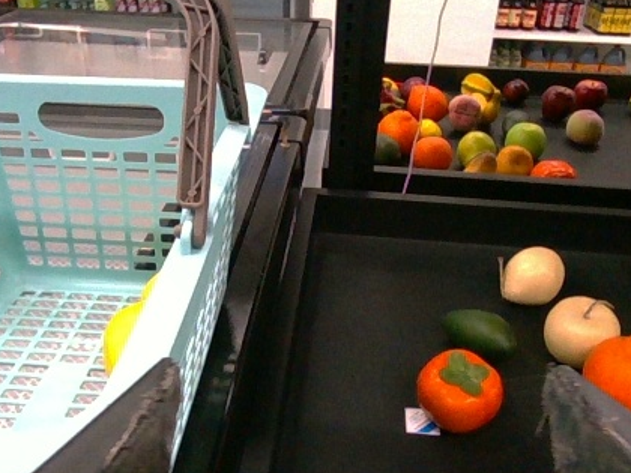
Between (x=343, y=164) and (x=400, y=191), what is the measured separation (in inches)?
5.56

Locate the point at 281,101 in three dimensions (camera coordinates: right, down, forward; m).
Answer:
(-0.059, -0.235, 1.052)

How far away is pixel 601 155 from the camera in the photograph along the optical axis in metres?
1.31

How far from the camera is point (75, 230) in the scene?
1.740 ft

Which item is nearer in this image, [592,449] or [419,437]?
[592,449]

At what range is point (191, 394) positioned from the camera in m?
0.41

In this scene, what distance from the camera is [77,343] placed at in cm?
47.6

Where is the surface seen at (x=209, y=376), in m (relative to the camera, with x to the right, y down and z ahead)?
(-0.083, 0.109, 0.463)

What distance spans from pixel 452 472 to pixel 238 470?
22.1 centimetres

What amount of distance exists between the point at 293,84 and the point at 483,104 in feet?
1.85

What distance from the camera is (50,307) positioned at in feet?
1.70

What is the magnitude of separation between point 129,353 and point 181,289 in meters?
0.04

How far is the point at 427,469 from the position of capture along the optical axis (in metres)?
0.58

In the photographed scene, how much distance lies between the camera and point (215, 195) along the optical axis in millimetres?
289

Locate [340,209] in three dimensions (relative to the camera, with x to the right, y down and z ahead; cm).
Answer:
(3.8, -4.2, 93.8)

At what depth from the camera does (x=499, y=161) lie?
1.13 m

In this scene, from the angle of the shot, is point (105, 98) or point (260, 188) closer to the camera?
point (105, 98)

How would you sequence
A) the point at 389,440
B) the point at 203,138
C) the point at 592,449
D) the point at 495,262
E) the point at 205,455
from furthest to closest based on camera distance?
the point at 495,262 → the point at 389,440 → the point at 205,455 → the point at 203,138 → the point at 592,449

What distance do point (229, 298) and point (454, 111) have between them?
0.97m

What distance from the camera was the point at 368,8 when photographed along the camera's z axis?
32.36 inches

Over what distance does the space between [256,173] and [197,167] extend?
0.53 m

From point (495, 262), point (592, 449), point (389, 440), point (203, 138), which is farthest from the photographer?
point (495, 262)

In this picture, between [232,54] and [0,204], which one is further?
[0,204]
